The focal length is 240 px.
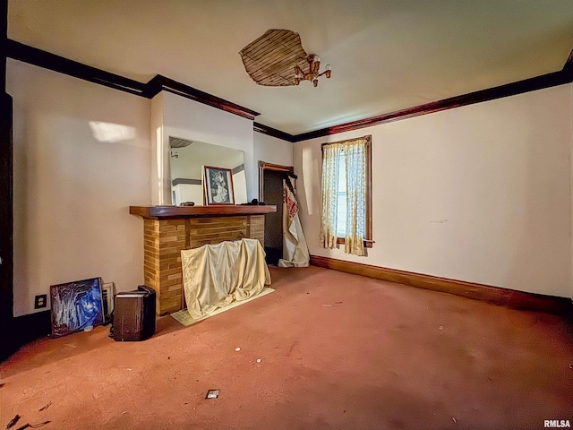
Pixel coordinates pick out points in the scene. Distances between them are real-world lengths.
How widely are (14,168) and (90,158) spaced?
565mm

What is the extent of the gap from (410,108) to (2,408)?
5.03 metres

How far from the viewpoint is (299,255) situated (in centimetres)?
482

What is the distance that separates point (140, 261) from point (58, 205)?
98cm

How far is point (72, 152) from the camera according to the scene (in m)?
2.41

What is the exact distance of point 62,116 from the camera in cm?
236

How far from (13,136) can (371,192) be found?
4.38 meters

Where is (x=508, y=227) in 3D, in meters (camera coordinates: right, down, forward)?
(2.78, 0.15, 2.96)

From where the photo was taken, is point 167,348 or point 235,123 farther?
point 235,123

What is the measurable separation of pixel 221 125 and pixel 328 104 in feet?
5.12

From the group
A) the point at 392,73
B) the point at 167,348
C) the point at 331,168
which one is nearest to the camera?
the point at 167,348

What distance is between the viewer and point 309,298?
3.14 meters

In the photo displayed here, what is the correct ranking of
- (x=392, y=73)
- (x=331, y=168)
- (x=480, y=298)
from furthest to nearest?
1. (x=331, y=168)
2. (x=480, y=298)
3. (x=392, y=73)

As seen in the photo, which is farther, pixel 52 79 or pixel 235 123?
pixel 235 123

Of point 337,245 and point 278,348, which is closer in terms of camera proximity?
point 278,348

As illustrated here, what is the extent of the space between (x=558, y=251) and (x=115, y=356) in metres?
4.61

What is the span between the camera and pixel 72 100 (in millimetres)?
2416

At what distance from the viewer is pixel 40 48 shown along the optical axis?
2.20 m

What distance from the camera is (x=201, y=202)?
307 centimetres

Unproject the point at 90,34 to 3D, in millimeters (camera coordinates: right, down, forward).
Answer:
(-1679, -1548, 2033)

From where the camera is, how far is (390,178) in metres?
3.88

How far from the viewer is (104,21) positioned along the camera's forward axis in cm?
188

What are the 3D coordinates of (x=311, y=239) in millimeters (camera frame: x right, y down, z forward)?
(511, 511, 4914)
